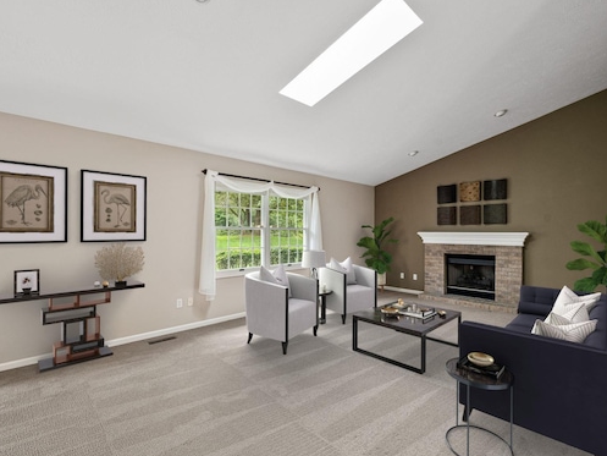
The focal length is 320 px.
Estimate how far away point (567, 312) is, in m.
2.39
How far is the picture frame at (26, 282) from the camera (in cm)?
313.9
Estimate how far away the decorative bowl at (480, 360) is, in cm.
200.7
